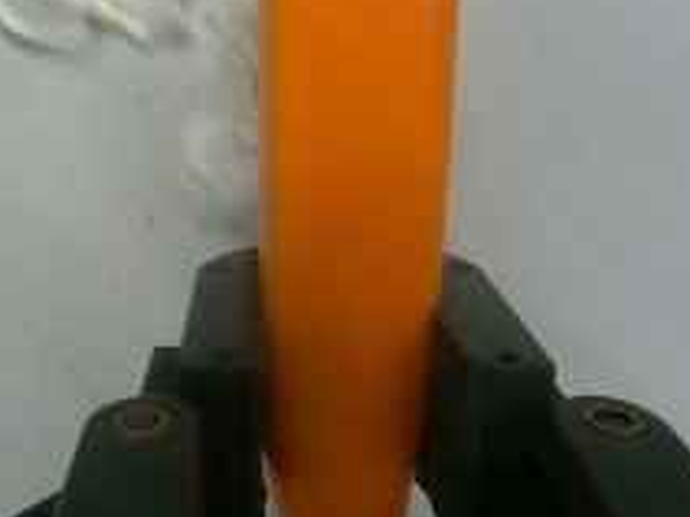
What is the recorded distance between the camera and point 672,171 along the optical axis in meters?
0.18

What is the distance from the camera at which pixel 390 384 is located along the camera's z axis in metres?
0.09

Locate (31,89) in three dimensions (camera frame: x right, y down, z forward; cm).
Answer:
(-9.3, -5.0, 20.3)

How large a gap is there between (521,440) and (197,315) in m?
0.04

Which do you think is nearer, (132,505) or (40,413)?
(132,505)

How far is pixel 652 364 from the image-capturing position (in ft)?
0.56

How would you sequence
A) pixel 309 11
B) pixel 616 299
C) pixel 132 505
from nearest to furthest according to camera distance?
pixel 132 505
pixel 309 11
pixel 616 299

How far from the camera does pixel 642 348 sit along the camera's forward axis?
0.17 meters

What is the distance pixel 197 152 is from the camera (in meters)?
0.19

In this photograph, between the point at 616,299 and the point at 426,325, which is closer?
the point at 426,325

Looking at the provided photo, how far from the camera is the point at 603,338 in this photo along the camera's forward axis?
0.565 ft

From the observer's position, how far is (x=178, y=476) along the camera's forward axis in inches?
2.44

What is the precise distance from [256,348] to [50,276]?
0.431 ft

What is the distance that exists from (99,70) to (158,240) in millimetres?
56

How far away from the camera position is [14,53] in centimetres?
20.7

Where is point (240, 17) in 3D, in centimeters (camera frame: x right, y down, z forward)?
(-3.0, -6.8, 20.0)

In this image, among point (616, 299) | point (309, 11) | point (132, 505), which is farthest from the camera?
point (616, 299)

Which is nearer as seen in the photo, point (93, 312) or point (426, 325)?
point (426, 325)

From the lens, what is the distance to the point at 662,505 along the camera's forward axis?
6.2cm

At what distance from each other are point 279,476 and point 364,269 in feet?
0.10

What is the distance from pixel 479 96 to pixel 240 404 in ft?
0.44

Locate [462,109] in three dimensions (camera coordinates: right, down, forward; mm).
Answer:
(30, -38, 187)
